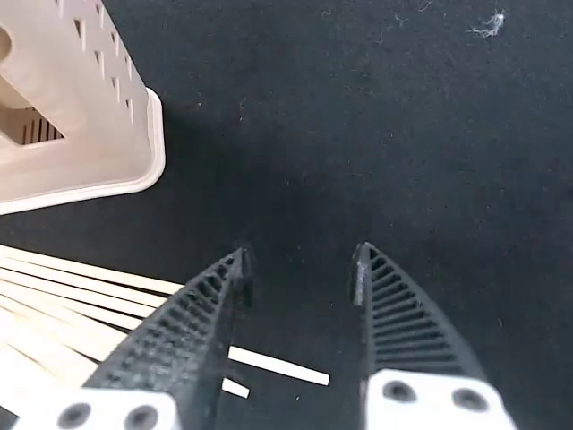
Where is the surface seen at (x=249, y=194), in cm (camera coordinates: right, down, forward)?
(-1.8, -0.8, 22.5)

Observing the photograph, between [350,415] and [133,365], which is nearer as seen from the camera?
[133,365]

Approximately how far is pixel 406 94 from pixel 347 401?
0.561ft

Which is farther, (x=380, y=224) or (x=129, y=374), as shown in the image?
(x=380, y=224)

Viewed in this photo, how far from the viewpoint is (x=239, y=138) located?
9.40 inches

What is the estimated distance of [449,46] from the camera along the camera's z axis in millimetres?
251

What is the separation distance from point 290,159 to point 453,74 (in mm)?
111

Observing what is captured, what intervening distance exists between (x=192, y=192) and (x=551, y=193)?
192mm

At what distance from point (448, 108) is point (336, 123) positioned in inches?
2.56

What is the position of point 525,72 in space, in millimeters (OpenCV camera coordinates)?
(144, -81, 240)

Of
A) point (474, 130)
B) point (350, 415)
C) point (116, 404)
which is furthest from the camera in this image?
point (474, 130)

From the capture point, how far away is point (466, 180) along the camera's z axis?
0.219m

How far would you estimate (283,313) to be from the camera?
20.2 centimetres

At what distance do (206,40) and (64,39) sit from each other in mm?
135

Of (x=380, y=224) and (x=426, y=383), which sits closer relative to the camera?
(x=426, y=383)

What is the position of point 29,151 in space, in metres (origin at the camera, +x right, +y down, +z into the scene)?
(-0.112, -0.026, 0.183)

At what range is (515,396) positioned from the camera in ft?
0.595

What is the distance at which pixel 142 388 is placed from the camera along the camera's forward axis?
0.082m

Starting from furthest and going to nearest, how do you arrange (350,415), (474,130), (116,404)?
(474,130), (350,415), (116,404)

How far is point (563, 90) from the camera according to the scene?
9.20 inches

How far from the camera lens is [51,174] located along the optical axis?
0.205 metres

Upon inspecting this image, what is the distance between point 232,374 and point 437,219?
5.08 inches

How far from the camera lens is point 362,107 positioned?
24.1 centimetres
